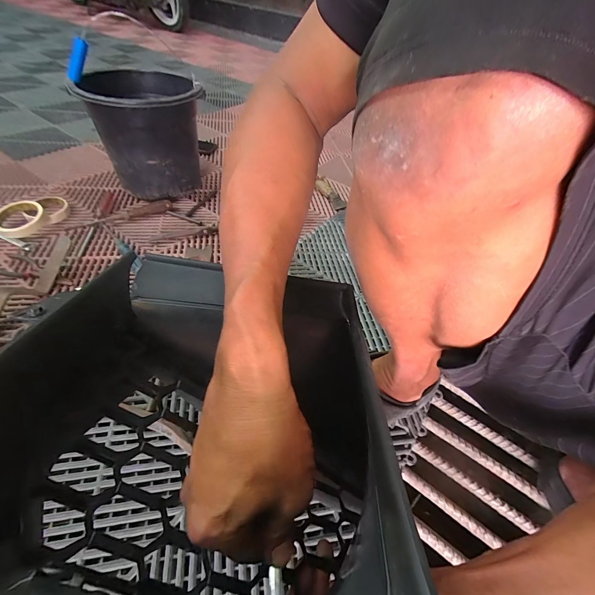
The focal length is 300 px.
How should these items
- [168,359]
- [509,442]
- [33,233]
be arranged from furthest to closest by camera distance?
[33,233] > [509,442] > [168,359]

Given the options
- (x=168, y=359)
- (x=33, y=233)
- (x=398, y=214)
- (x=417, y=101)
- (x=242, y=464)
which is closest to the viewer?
(x=417, y=101)

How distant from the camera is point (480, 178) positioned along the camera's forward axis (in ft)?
0.341

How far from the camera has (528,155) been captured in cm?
9.6

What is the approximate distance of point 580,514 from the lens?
21.5cm

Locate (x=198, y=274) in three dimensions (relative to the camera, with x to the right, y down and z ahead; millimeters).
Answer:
(-96, -22, 286)

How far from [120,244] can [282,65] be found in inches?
21.72

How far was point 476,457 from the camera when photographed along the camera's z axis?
0.449 metres

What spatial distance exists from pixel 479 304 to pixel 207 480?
0.591 ft

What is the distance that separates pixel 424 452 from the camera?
442 millimetres

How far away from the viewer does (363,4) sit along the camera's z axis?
6.79 inches

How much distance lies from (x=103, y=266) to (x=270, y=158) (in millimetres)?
569

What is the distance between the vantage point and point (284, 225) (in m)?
0.213

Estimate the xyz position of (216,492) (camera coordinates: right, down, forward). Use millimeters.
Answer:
(-43, 104, 157)

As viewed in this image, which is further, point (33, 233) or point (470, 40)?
point (33, 233)

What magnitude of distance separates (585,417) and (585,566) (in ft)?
0.384

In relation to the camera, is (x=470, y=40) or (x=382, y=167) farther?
(x=382, y=167)

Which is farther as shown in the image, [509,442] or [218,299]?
[509,442]

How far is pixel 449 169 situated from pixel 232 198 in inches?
5.59

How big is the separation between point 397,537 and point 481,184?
14.0 cm

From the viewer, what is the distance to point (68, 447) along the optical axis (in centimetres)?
18.9

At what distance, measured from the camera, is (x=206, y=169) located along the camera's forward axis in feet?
3.170

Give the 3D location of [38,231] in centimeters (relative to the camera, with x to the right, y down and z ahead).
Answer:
(-58.2, -14.9, 66.5)
